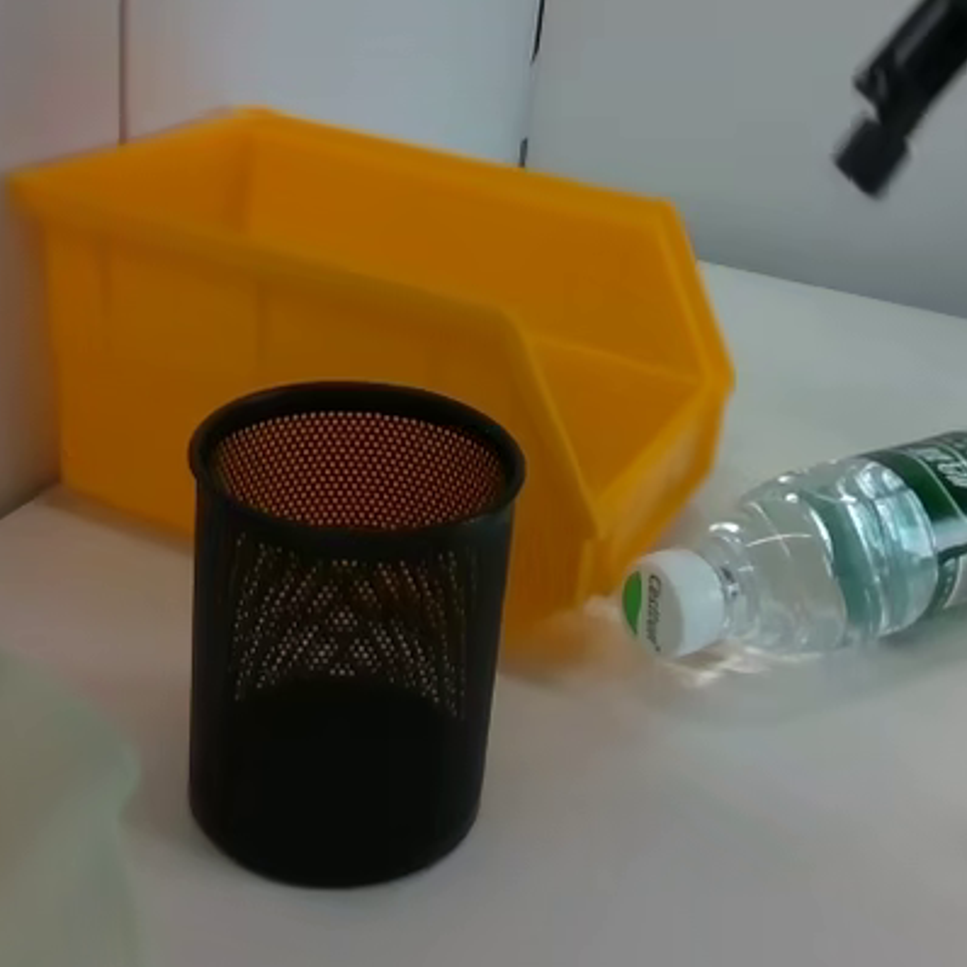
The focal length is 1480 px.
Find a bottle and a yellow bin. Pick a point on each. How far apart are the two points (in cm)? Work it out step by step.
Bottle: pixel (866, 545), depth ≈ 46.7 cm
Yellow bin: pixel (249, 251), depth ≈ 44.5 cm
Gap across the image ≈ 21.1 cm
Depth gap = 46.7 - 44.5 = 2.2 cm
Straight-line distance = √(gap across the image² + depth gap²) = √(21.1² + 2.2²) = 21.2 cm
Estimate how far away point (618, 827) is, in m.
0.405
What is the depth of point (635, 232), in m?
0.530
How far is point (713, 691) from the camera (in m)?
0.468
